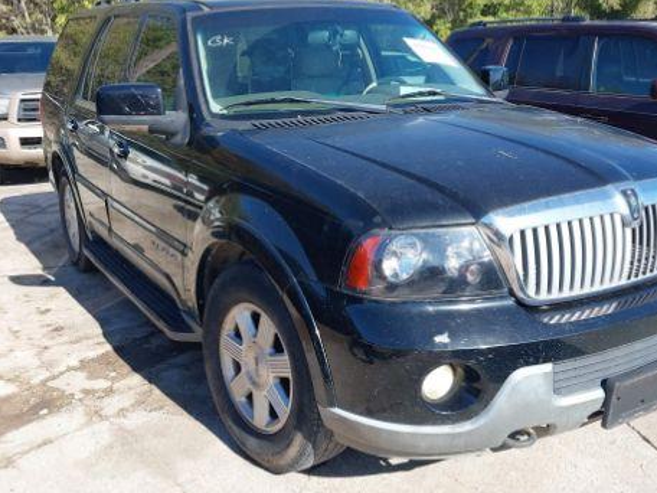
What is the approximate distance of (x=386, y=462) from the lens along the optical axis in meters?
3.27

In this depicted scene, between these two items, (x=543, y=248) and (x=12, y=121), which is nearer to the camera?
(x=543, y=248)

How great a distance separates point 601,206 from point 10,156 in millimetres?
7891

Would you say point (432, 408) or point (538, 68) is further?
point (538, 68)

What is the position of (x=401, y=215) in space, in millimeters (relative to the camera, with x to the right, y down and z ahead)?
(235, -100, 2532)

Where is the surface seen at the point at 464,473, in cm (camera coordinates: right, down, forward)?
(55, 92, 320)

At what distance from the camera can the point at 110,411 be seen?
12.4 ft

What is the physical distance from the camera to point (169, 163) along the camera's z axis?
368 centimetres

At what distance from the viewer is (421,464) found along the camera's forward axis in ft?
10.7

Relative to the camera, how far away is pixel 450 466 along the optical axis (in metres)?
3.25

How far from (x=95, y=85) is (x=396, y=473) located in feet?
10.3

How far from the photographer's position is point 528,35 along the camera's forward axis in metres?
7.08

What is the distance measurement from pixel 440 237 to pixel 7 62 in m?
9.27

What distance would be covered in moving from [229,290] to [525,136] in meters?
1.36

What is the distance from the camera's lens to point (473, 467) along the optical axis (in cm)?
325

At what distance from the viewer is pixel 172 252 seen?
3.76 m

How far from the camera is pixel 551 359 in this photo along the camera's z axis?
2.52 m

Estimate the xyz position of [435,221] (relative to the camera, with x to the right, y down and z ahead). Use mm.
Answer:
(347, -82, 2541)

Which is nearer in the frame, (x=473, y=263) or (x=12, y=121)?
(x=473, y=263)

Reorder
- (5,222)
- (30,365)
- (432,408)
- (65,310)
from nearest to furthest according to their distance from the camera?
1. (432,408)
2. (30,365)
3. (65,310)
4. (5,222)

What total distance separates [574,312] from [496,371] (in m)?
0.37

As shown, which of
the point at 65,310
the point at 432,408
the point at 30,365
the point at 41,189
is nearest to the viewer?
the point at 432,408

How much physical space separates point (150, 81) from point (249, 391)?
1.81 meters
